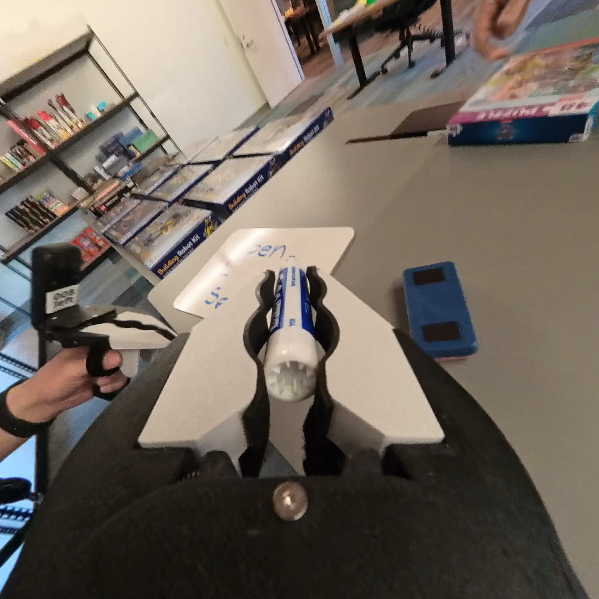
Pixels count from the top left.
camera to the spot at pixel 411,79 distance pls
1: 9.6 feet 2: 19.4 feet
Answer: 1
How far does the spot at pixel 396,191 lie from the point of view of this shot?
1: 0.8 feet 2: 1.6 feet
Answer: 2
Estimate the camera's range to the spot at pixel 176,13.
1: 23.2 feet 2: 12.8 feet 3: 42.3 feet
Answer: 2
